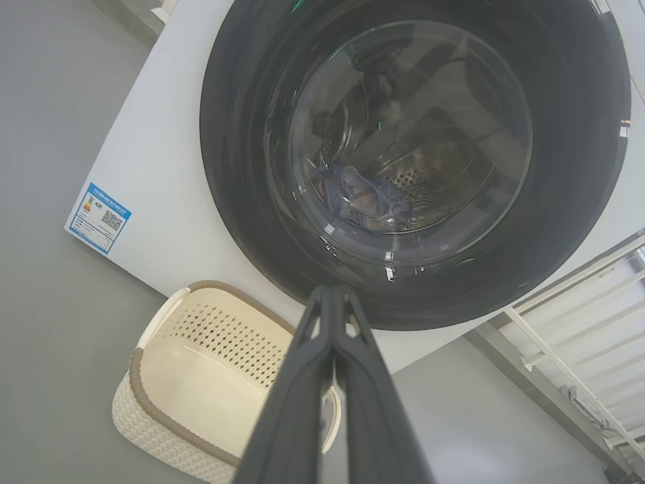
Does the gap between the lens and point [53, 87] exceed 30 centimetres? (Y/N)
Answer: Y
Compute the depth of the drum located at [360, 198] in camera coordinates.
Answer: about 51.7 centimetres
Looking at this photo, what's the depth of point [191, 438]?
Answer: about 35.2 centimetres
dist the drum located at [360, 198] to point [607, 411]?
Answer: about 232.1 centimetres
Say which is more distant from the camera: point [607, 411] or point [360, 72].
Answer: point [607, 411]
